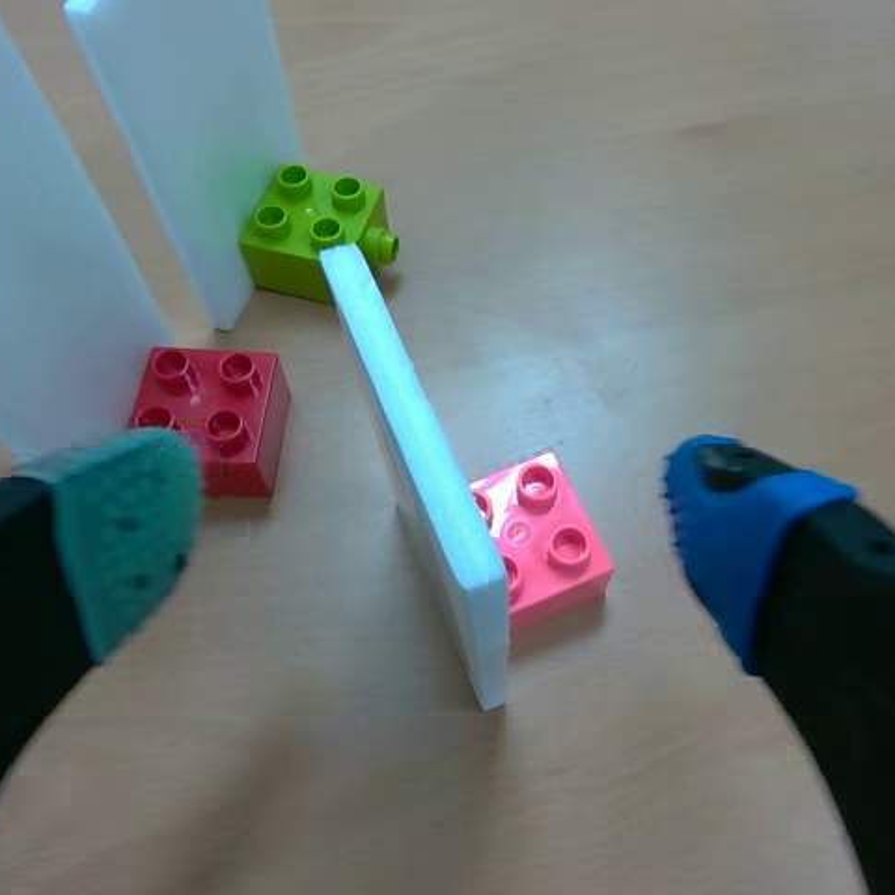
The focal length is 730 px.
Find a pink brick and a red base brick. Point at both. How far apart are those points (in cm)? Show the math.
Pink brick: pixel (547, 541), depth ≈ 16.1 cm
Red base brick: pixel (209, 420), depth ≈ 17.3 cm
Difference across the image ≈ 8.4 cm
Depth difference = 17.3 − 16.1 = 1.2 cm
Straight-line distance = √(difference across the image² + depth difference²) = √(8.4² + 1.2²) = 8.5 cm
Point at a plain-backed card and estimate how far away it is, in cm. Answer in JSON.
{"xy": [191, 133], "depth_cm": 16.8}
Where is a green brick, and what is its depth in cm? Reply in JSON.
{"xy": [316, 228], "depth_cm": 20.3}
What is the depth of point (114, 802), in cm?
15.5
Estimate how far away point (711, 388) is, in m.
0.207
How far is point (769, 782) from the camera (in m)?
0.158
